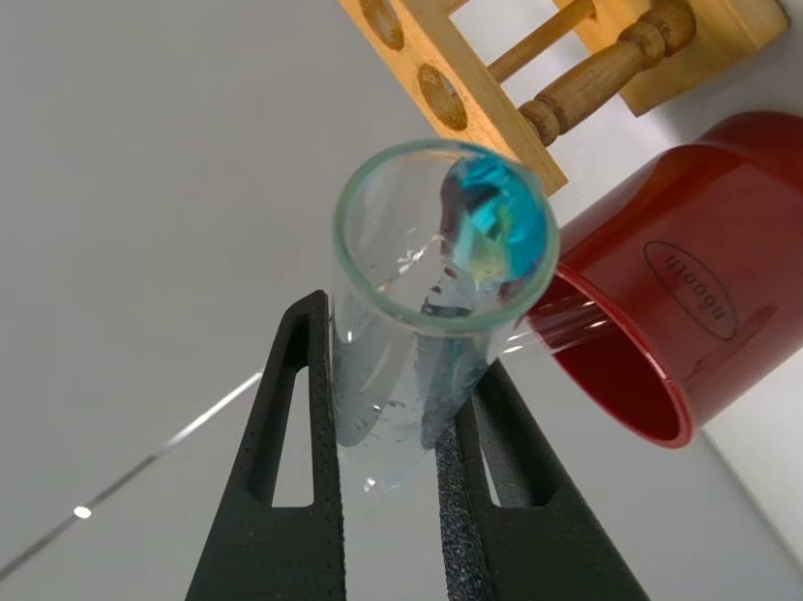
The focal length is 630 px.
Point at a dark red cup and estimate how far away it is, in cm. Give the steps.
Position in the image: (720, 256)
Endpoints: (638, 171), (791, 354)
Apparent size = sqrt((791 - 638)^2 + (354 - 171)^2) = 239 px
Physical size: about 7.4 cm
Distance from the camera = focal length * physical size / apparent size = 630 * 7.4 / 239 = 19.5 cm
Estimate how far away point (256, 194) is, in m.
0.391
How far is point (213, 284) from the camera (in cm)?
39.5
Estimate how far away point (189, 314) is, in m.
0.396
